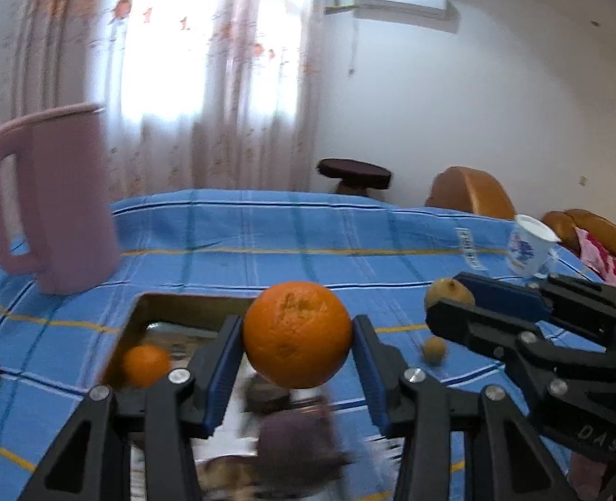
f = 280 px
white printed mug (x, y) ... (530, 250)
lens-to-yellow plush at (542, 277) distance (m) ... Not found.
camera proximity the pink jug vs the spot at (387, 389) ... spot at (387, 389)
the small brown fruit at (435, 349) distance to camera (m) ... 0.233
